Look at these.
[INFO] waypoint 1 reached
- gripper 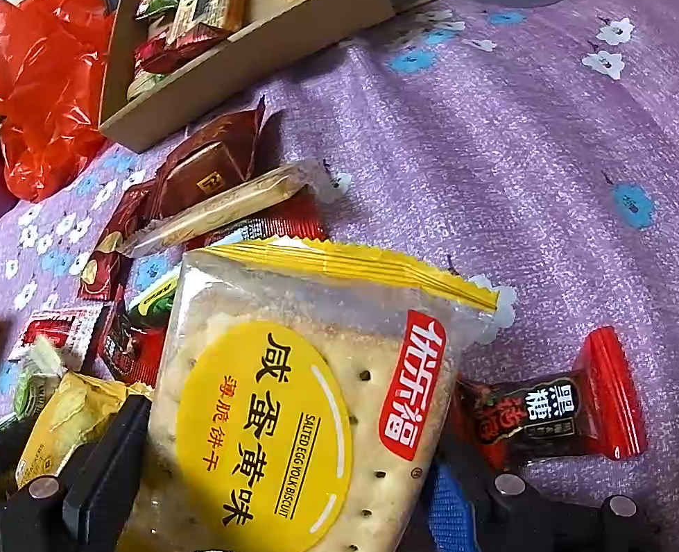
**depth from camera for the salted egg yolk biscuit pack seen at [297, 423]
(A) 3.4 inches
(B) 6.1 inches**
A

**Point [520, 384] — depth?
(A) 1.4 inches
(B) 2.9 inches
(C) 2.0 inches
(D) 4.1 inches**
D

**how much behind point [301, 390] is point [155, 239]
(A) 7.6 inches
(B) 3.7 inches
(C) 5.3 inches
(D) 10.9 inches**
B

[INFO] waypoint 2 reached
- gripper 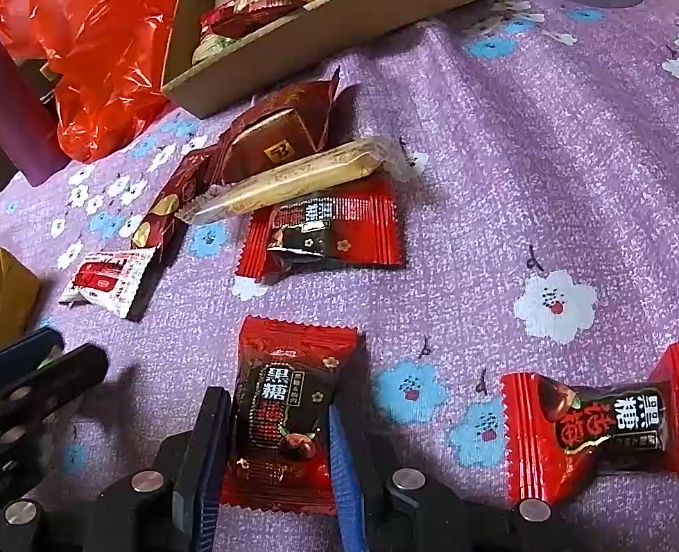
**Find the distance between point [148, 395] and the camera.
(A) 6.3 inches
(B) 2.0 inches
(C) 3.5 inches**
A

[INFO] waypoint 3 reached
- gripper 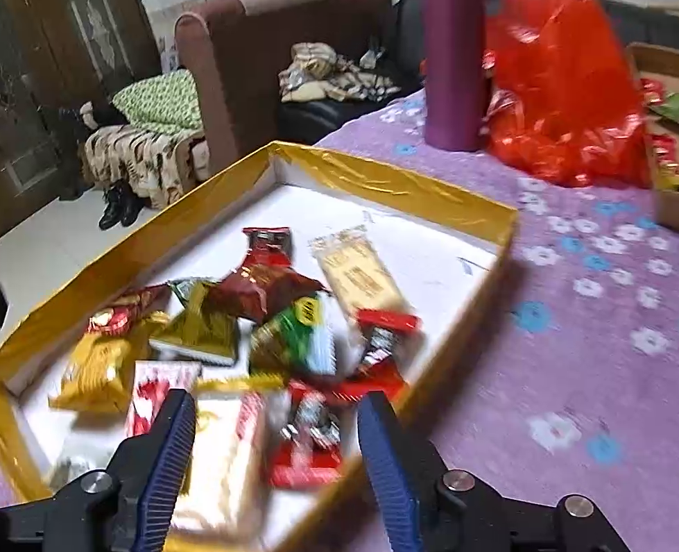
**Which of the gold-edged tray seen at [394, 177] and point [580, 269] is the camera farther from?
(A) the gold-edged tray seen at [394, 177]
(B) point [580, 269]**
A

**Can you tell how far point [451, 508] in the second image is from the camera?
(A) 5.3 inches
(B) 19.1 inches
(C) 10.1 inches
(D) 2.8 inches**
D

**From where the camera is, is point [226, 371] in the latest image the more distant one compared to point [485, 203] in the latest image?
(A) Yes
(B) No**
B

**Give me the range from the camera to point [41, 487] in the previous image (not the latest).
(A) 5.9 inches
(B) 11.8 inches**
A

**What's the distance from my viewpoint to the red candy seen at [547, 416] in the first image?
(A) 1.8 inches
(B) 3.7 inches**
B

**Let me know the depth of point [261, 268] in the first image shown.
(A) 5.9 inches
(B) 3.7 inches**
B

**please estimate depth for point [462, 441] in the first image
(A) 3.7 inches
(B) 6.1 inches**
A

